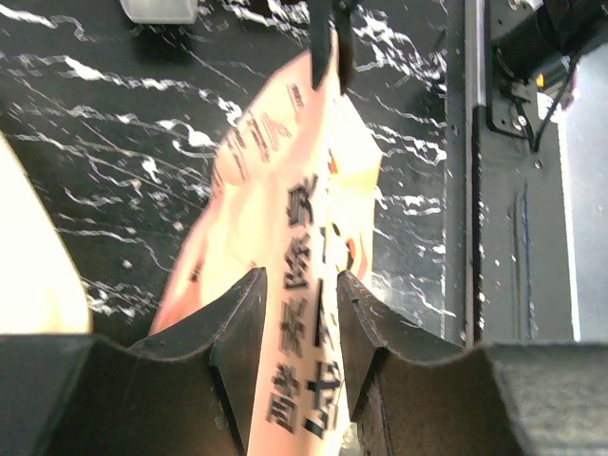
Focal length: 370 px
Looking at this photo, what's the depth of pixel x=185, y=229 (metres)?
0.307 m.
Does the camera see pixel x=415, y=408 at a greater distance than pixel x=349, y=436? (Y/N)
N.
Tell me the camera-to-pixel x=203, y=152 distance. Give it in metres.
0.325 m.
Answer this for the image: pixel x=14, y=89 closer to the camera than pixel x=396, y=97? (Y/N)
Y.
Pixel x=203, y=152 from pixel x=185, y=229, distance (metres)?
0.071 m.
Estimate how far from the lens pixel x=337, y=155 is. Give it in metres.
0.231 m.
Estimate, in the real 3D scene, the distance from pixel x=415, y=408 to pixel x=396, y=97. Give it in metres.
0.396 m.
